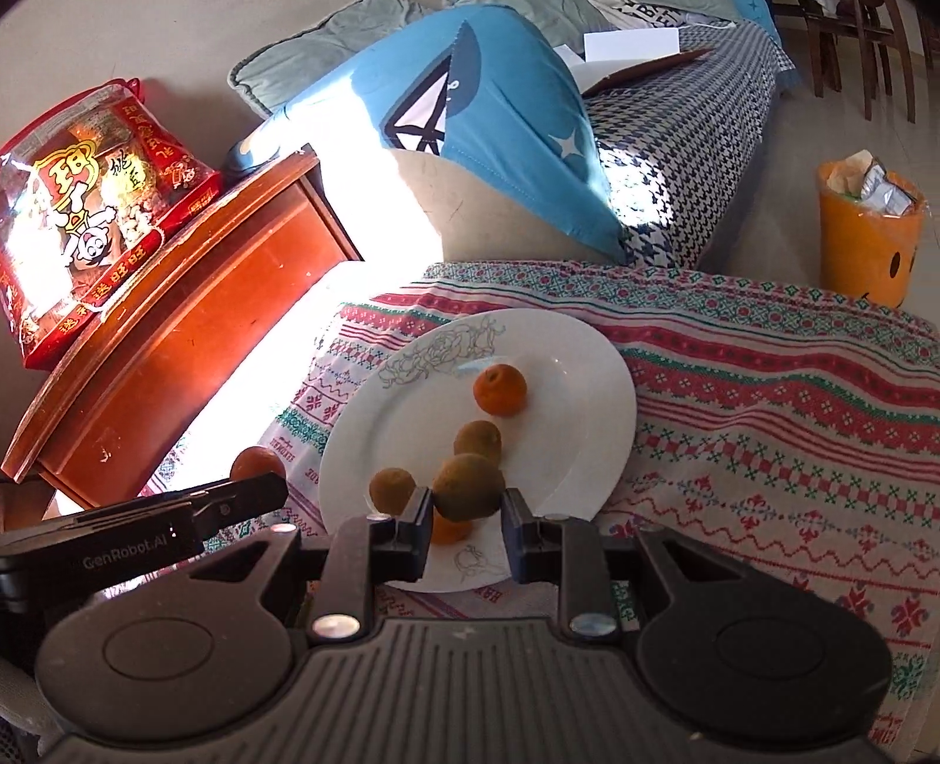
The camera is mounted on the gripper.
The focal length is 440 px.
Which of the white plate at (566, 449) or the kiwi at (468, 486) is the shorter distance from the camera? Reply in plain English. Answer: The kiwi, I think.
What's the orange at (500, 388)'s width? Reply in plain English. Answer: I'd say 31 mm.
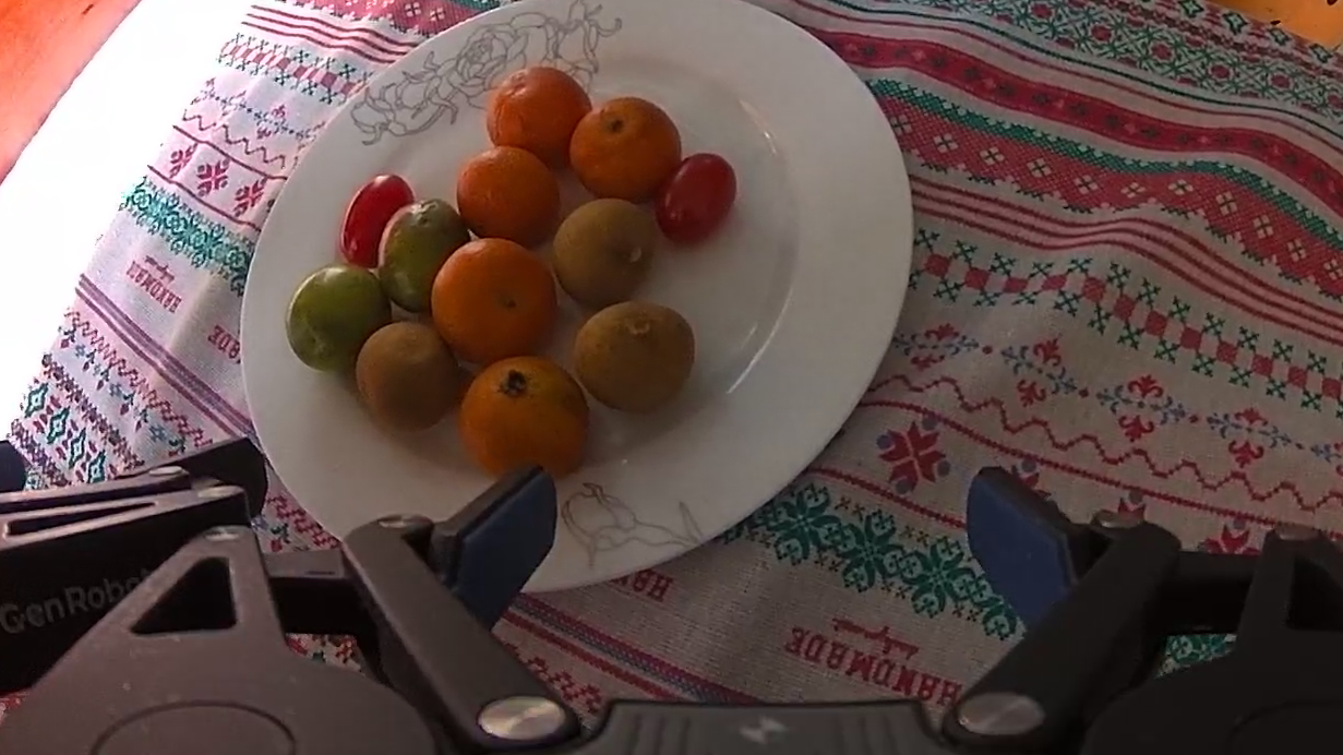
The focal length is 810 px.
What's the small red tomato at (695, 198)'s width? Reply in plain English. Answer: I'd say 18 mm.
